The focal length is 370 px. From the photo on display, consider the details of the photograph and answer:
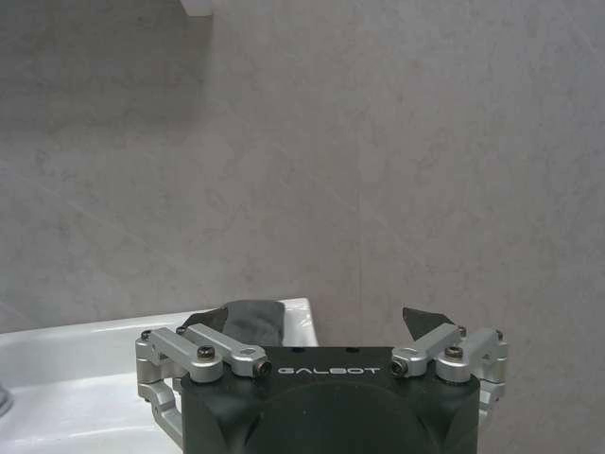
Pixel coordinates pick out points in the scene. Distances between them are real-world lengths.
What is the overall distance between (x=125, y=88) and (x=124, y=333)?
0.302 m

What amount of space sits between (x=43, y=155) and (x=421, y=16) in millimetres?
471

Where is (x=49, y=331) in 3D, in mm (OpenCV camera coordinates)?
(-321, 132, 469)

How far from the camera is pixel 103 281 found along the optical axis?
47.1 centimetres

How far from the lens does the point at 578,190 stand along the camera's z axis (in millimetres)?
524

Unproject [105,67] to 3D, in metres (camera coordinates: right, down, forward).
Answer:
(-0.214, -0.179, 0.403)

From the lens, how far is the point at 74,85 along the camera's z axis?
404mm

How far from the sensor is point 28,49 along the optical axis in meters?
0.389

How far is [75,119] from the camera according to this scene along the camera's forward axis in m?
0.414

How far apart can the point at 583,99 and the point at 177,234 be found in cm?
56.5

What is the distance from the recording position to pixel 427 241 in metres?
0.516

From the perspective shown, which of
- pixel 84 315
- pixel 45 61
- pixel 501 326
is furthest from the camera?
pixel 501 326

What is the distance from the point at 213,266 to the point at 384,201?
0.242 m

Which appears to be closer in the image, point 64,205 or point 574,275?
point 64,205

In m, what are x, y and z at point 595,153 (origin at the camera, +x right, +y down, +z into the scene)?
(0.418, -0.107, 0.511)

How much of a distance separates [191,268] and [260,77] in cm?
25.4

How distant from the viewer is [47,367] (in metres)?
0.466

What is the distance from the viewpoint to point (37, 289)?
1.520 ft

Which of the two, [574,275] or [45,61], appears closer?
[45,61]

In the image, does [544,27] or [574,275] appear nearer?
[544,27]

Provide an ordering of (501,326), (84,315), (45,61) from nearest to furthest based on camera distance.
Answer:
(45,61)
(84,315)
(501,326)

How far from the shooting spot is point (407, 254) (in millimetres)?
517

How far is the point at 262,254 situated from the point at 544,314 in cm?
46.0
